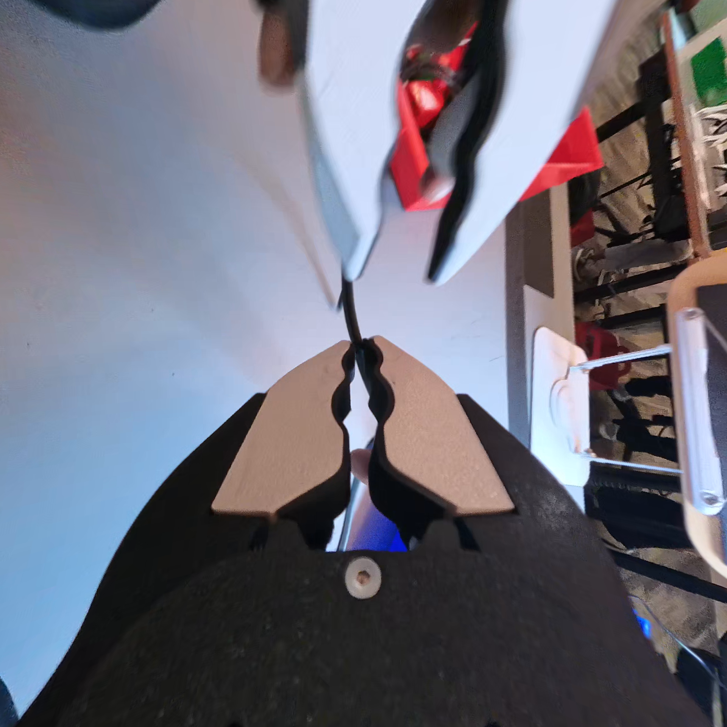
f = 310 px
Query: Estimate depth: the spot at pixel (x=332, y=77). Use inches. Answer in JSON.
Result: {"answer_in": 3}
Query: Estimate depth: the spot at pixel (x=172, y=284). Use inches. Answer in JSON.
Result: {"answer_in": 8}
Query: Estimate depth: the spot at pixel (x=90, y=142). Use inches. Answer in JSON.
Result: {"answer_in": 8}
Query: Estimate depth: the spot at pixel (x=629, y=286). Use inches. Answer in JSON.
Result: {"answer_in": 65}
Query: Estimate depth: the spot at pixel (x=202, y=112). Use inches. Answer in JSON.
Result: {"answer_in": 9}
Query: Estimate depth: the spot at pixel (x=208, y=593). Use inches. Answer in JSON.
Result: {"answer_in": 2}
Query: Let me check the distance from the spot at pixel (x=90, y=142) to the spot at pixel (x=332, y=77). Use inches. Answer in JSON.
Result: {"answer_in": 9}
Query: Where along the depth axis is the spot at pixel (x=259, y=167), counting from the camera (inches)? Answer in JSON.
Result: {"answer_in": 10}
